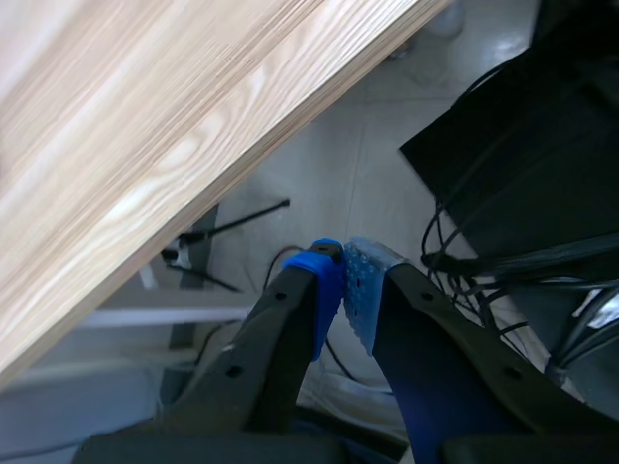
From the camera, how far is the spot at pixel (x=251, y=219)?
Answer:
43.0 inches
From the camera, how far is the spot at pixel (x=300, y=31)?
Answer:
7.5 inches
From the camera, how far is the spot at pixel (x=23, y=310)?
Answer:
10.3 inches
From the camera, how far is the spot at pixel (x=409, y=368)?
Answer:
3.4 inches
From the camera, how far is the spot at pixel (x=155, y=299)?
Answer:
17.7 inches
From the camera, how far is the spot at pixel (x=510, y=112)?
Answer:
14.0 inches
